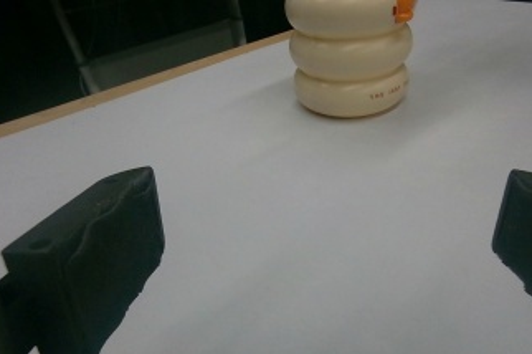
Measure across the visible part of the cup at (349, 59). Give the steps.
Physical size ~ 9.1 cm
Opposite edges: (293, 59), (405, 59)
Apparent size = 405 - 293 = 112 px
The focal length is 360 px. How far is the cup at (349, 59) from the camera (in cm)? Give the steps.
Distance from the camera = focal length * physical size / apparent size = 360 * 9.1 / 112 = 29.2 cm
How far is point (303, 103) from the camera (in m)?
0.32
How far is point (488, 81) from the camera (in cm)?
35.3
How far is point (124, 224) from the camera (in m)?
0.08
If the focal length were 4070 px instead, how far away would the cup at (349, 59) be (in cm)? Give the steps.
Distance from the camera = focal length * physical size / apparent size = 4070 * 9.1 / 112 = 330.7 cm
